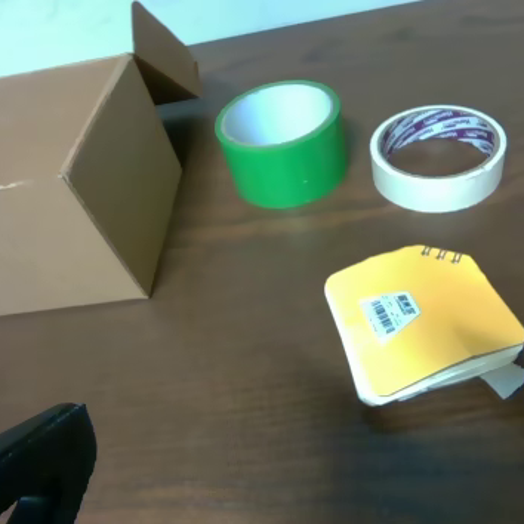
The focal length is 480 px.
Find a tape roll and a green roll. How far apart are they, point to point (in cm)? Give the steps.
Tape roll: pixel (444, 193), depth ≈ 30.1 cm
Green roll: pixel (283, 179), depth ≈ 31.6 cm
Difference in the image plane ≈ 10.3 cm
Depth difference = 31.6 - 30.1 = 1.5 cm
Straight-line distance = √(difference in the image plane² + depth difference²) = √(10.3² + 1.5²) = 10.4 cm
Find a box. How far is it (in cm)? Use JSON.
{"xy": [40, 160], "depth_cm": 36.7}
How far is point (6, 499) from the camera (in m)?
0.074
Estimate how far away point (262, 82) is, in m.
0.471
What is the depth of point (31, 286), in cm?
28.4
